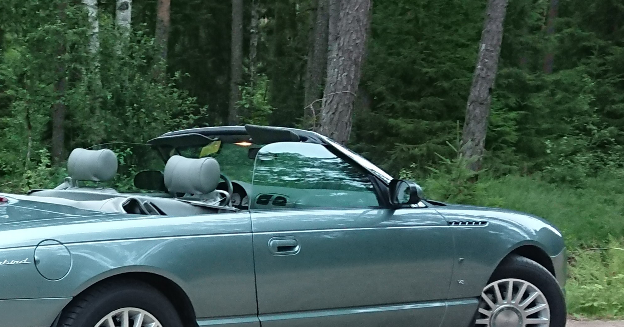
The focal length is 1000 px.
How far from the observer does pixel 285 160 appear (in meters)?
5.77

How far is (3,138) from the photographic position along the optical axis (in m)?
16.7

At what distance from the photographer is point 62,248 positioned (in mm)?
4351

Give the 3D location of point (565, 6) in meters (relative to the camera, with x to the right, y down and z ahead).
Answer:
(7.43, -4.62, 30.16)

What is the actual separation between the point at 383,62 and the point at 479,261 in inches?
644

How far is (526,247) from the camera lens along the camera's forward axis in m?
6.67

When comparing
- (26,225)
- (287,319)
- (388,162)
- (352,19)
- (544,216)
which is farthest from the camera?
(388,162)

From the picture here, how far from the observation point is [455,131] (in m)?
21.3

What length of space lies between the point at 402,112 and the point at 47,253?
724 inches

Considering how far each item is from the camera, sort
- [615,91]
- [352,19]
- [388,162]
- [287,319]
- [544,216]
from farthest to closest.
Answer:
[615,91], [388,162], [544,216], [352,19], [287,319]

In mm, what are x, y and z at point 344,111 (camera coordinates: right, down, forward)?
(424, -698, 13399)

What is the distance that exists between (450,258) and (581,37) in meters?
22.1

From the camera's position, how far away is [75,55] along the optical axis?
15182 millimetres

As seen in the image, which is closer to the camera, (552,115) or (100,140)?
(100,140)

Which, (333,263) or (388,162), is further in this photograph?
(388,162)

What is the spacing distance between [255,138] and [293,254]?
917 millimetres

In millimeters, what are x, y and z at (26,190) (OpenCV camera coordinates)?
(-4056, 385, 13875)

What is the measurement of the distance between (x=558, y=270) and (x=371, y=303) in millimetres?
1760

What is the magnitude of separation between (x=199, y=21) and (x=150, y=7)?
224 cm

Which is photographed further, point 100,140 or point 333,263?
point 100,140

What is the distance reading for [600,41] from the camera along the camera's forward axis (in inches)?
1057

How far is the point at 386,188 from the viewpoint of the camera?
236 inches

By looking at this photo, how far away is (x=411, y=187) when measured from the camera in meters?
5.98
